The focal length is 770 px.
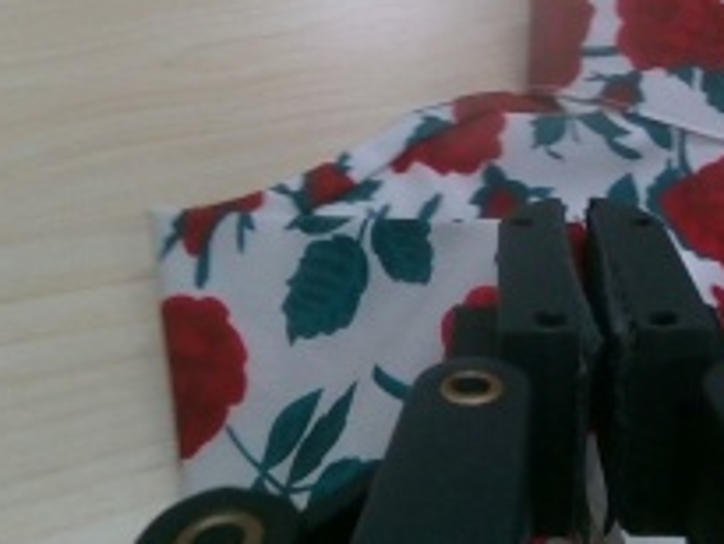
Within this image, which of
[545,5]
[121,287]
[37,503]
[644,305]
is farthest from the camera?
[545,5]

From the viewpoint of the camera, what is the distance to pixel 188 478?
0.156 meters

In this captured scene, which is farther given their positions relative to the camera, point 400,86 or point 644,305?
point 400,86

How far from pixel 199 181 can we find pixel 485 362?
128mm

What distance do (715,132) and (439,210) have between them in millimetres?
76

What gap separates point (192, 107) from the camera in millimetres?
202

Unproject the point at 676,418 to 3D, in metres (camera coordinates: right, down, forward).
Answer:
(0.032, 0.015, 0.075)

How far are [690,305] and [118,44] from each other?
17.9cm

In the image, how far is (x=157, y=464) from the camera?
0.517 ft

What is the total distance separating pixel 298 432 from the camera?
0.526 ft

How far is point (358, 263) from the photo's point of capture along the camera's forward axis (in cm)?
17.9

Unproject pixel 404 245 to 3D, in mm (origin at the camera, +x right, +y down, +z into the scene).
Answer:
(11, -6, 182)

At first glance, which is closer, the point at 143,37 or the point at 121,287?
the point at 121,287

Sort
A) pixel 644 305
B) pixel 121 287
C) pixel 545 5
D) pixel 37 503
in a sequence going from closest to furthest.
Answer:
pixel 644 305 → pixel 37 503 → pixel 121 287 → pixel 545 5

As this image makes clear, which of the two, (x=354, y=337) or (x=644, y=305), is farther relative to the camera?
(x=354, y=337)

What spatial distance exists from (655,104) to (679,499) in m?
0.136

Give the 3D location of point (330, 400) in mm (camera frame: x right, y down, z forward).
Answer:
(-6, 26, 164)

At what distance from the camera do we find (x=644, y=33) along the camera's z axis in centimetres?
18.7

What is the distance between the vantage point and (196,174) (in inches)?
7.55

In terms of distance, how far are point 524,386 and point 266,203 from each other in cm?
12.2

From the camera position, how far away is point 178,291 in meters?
0.174

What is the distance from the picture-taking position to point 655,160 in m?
0.188

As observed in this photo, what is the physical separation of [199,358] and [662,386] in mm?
112
